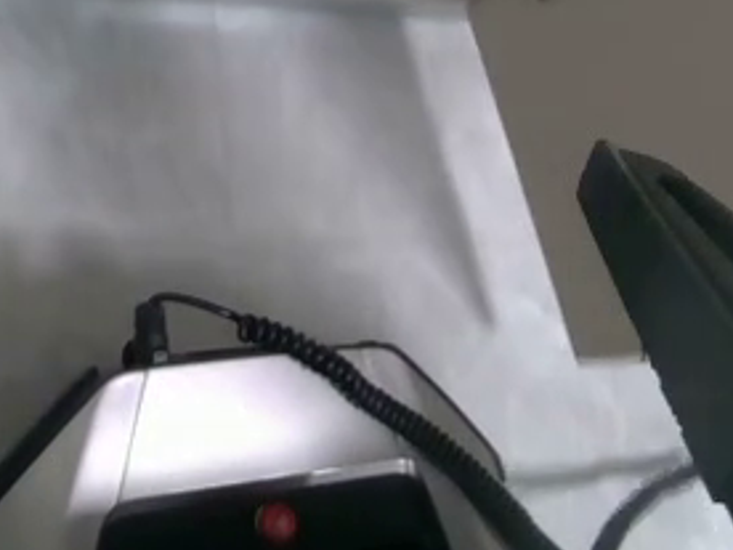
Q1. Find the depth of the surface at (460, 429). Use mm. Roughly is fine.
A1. Roughly 730mm.

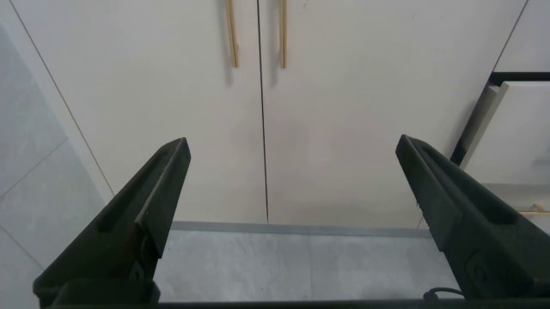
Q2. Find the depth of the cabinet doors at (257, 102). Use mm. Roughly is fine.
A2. Roughly 543mm.

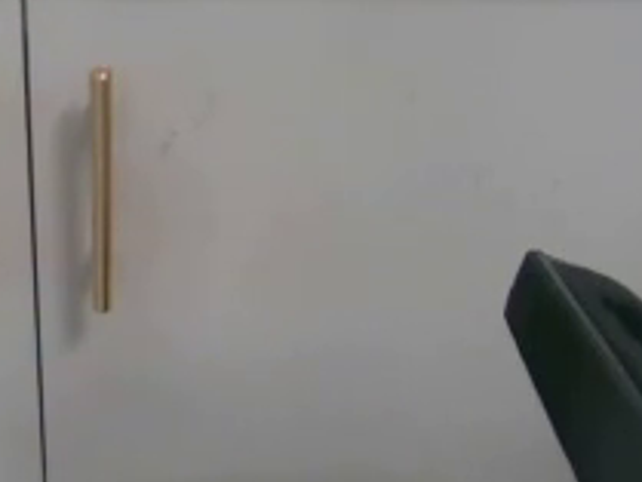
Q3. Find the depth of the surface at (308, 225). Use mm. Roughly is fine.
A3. Roughly 585mm.

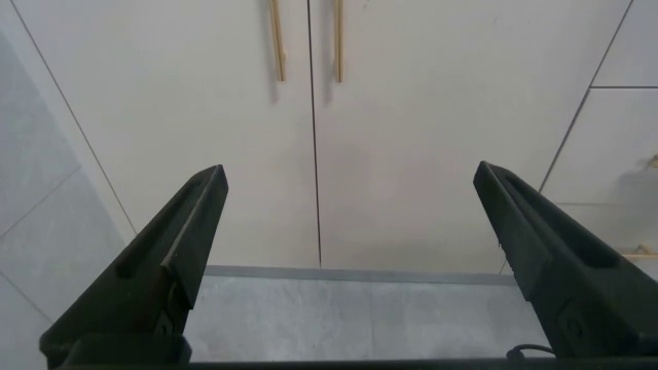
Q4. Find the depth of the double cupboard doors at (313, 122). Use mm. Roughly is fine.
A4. Roughly 542mm.

